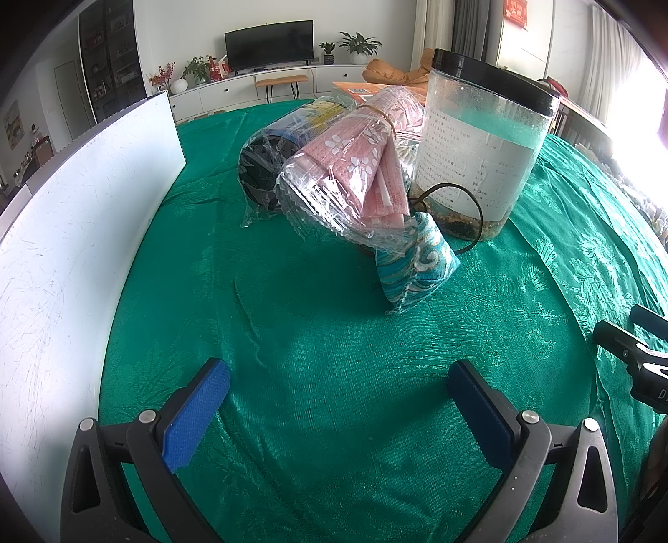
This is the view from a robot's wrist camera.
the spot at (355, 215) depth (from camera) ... 4.5 inches
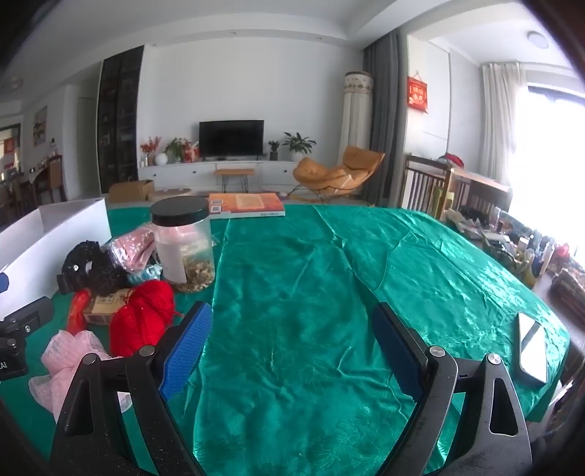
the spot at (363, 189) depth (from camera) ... 109.0 inches
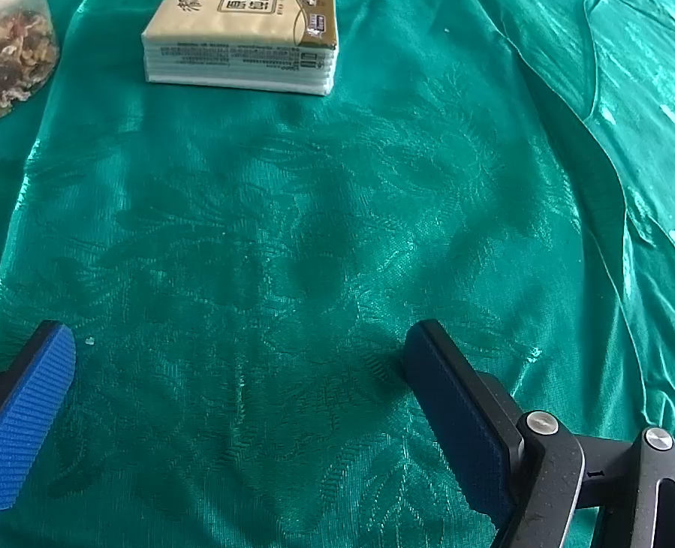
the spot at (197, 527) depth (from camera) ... 3.8 inches
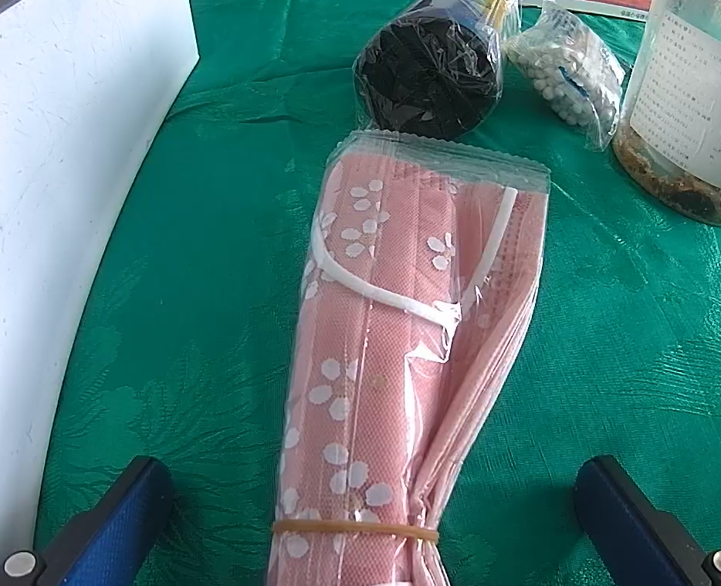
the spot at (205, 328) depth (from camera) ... 5.5 inches
